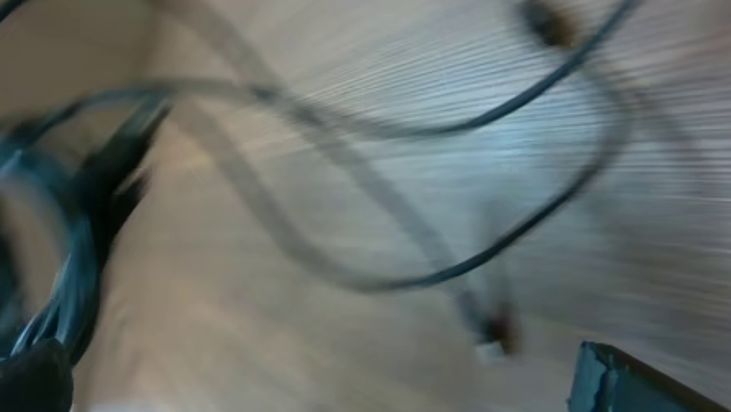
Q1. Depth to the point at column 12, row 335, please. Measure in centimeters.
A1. Around 16.5 centimeters.

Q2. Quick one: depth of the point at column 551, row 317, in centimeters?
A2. I'd say 19.7 centimeters.

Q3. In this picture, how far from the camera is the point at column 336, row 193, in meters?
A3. About 0.329 meters.

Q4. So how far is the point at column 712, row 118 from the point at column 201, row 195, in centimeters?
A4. Close to 47.7 centimeters.

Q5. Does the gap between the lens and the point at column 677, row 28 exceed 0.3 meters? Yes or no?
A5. no

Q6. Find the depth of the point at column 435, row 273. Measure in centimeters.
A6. I'd estimate 24.9 centimeters.

